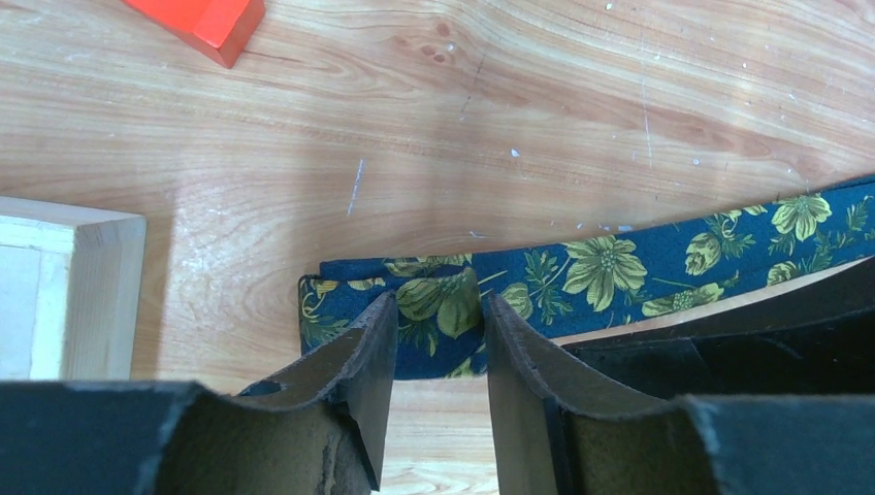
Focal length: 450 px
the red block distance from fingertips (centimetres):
11.2
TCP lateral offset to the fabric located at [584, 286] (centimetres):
right 6.4
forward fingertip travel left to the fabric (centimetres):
3.4
